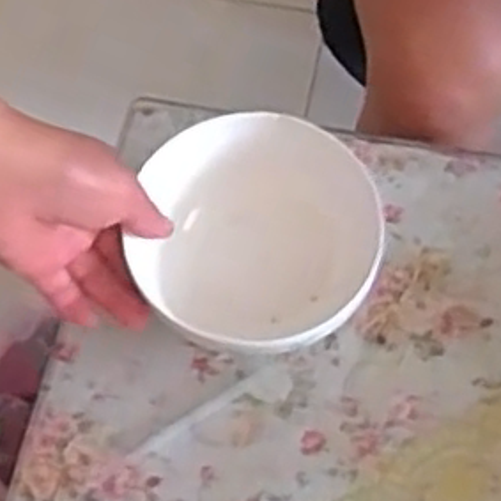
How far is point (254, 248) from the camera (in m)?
0.567
